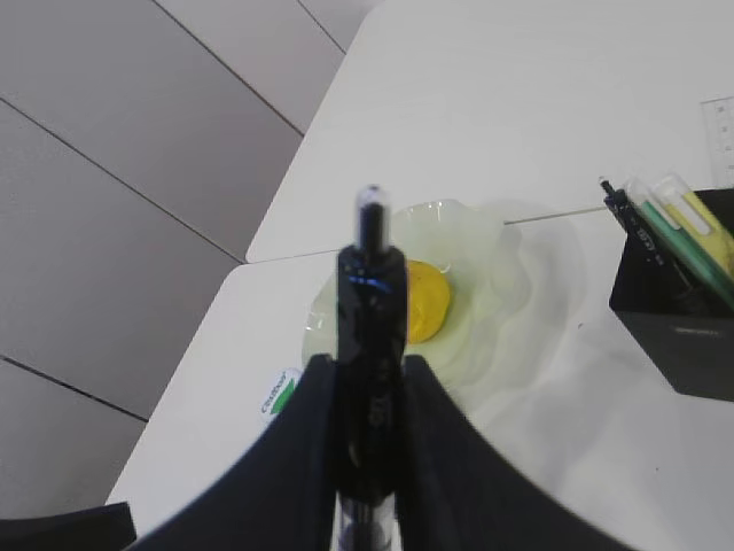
### farther from camera: the point at column 106, row 255 or the point at column 604, row 44? Answer in a sentence.
I'd go with the point at column 106, row 255.

### Does the point at column 483, row 367 lie farther from the camera than the point at column 202, row 79? (yes/no)
No

### distance from the point at column 483, row 367 to the point at column 604, row 44? In cm, please. Round it. Tell me briefly.
Close to 37 centimetres.

